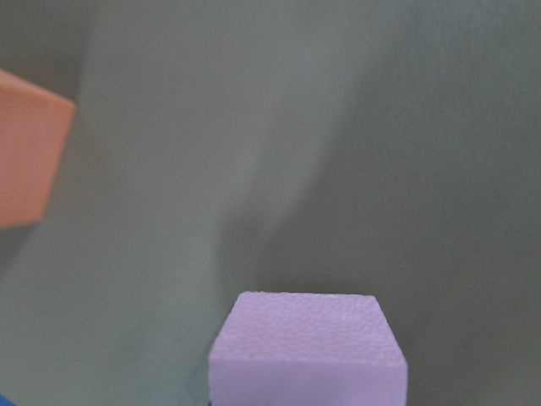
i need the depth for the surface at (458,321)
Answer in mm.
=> 178
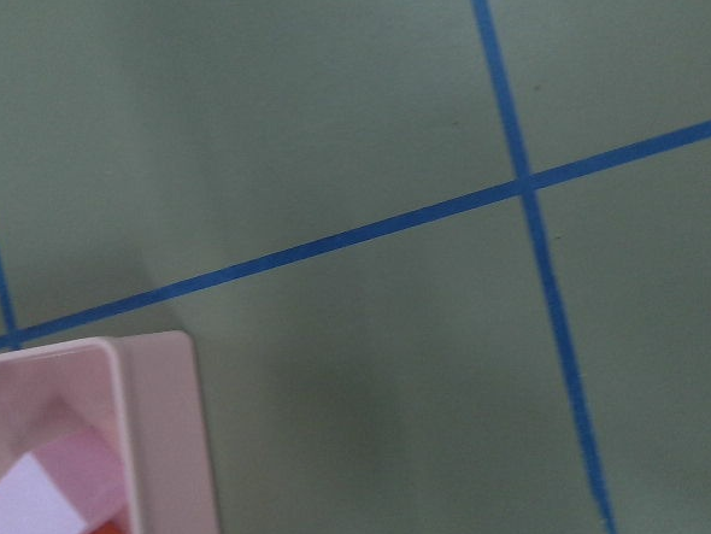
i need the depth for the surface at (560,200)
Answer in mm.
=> 352
